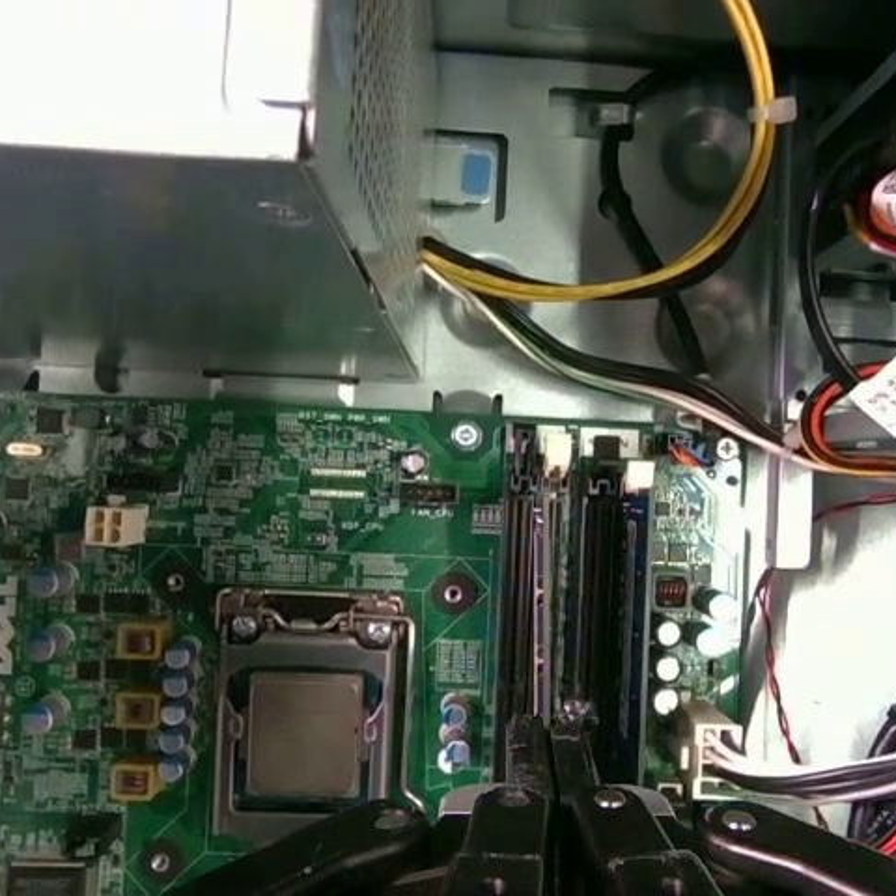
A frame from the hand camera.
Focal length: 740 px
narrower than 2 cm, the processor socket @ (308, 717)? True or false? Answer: false
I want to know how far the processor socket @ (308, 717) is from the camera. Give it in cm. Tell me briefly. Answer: Relative to the camera, the processor socket @ (308, 717) sits at a depth of 19.4 cm.
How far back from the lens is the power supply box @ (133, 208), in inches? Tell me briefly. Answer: In camera coordinates, the power supply box @ (133, 208) has a depth of 3.0 in.
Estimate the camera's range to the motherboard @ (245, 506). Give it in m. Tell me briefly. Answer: From the viewpoint of this photo, the motherboard @ (245, 506) is 0.201 m away.
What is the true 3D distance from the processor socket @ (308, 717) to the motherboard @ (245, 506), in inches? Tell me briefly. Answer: A straight line from the processor socket @ (308, 717) to the motherboard @ (245, 506) would be 2.3 in long.
